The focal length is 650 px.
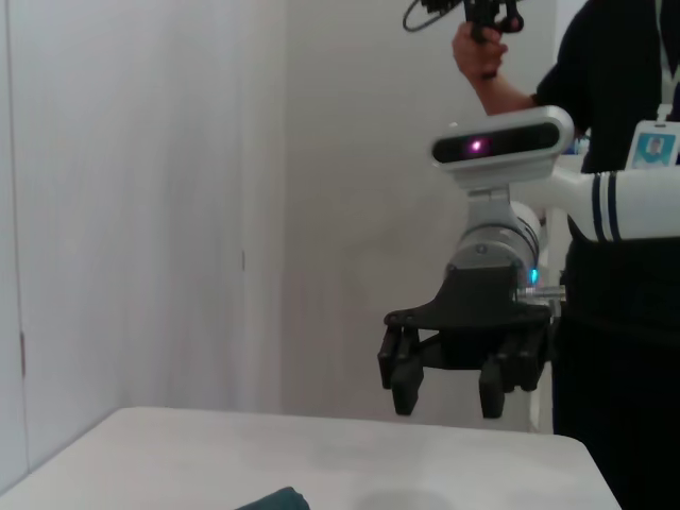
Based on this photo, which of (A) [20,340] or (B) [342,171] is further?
(B) [342,171]

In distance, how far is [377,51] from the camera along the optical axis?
5.011 feet

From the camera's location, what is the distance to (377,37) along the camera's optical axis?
1.523 m

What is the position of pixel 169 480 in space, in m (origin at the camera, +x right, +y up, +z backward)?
(-0.162, -0.221, -0.646)

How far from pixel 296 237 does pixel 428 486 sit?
3.353 feet

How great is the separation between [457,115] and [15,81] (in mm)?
1120

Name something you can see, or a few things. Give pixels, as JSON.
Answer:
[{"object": "person", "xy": [613, 292]}]

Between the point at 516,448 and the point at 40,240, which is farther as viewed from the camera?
the point at 516,448

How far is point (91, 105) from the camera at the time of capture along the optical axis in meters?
0.704

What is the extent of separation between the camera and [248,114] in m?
1.272

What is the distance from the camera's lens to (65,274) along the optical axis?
67.2cm

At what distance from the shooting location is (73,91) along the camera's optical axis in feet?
2.198

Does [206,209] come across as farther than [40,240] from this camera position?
Yes

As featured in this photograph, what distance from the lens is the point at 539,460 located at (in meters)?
0.714

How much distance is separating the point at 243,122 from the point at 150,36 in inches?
16.45

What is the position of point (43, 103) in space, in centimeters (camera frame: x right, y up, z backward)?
(-27.4, 14.7, -61.9)

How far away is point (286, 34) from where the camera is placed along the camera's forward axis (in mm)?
1554

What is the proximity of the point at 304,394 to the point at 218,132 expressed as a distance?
0.811 m
